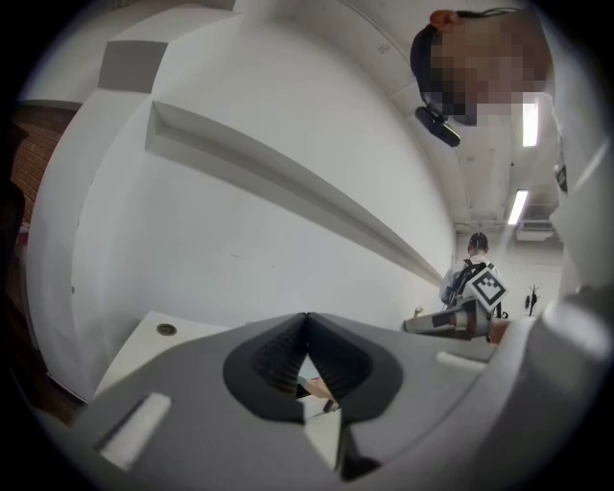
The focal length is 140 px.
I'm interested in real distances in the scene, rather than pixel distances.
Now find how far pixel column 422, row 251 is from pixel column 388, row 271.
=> roughly 17.6 in
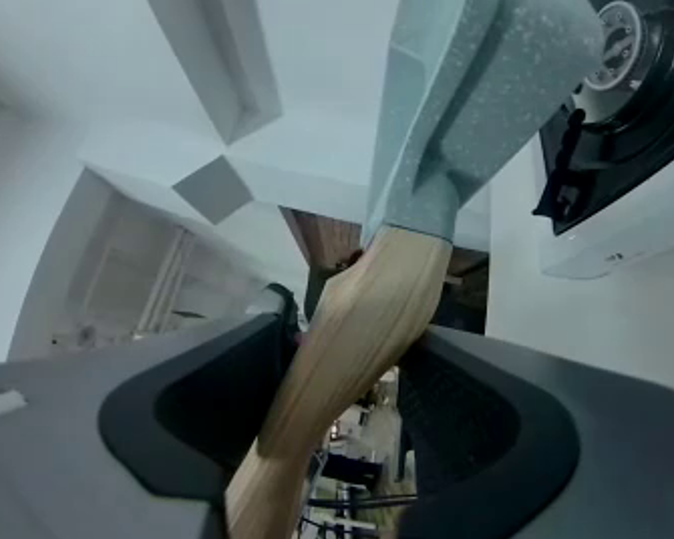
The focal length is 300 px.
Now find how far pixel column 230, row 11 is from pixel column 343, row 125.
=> roughly 19.1 in
